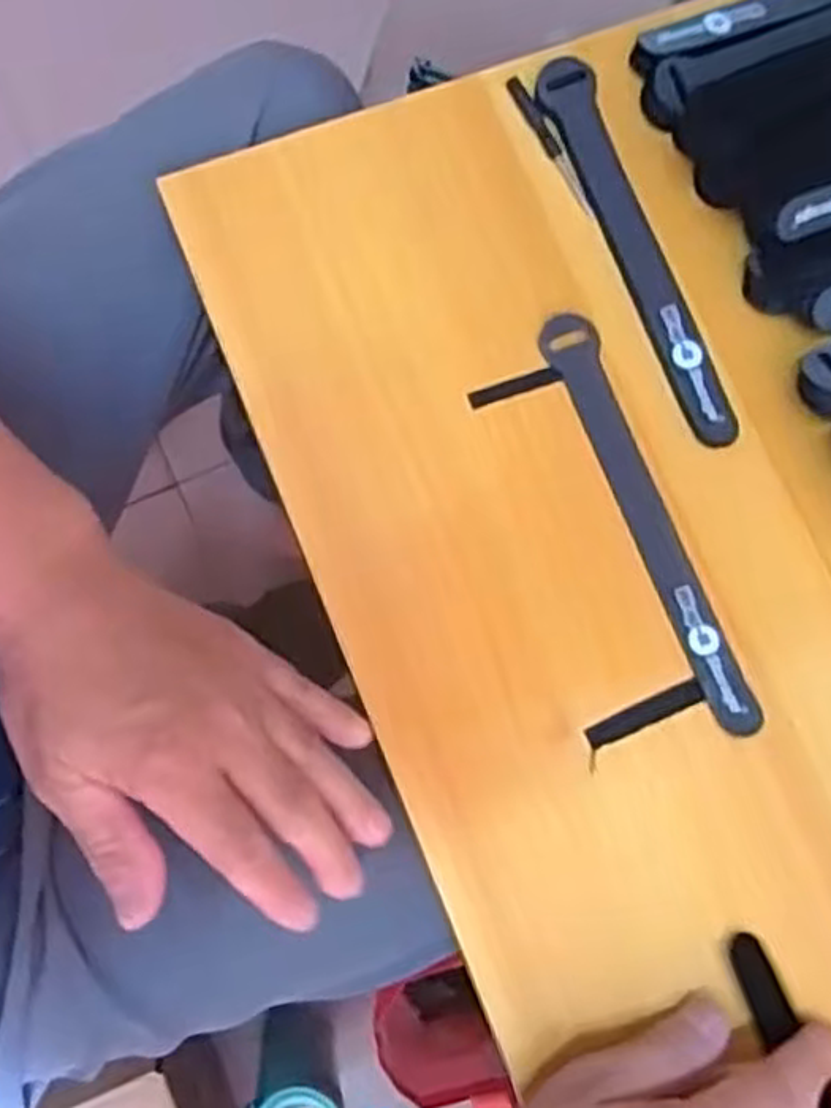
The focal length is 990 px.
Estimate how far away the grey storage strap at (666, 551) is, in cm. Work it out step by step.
Edge pixels: (554, 315), (754, 735)
Physical span ≈ 20.7 cm
Span in pixels = √((754 − 554)² + (735 − 315)²) = 465 px
Depth = focal length × physical span ÷ span in pixels = 990 × 20.7 ÷ 465 = 44.1 cm
